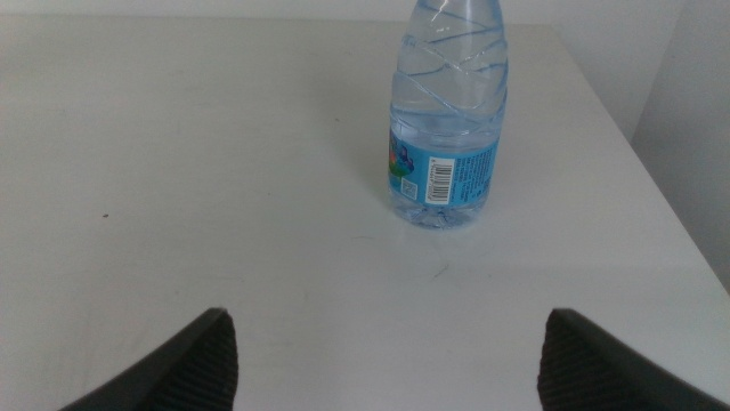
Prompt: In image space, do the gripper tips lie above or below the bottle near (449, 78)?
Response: below

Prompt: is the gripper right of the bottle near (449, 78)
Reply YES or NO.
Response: NO

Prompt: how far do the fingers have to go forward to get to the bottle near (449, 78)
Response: 6.2 inches

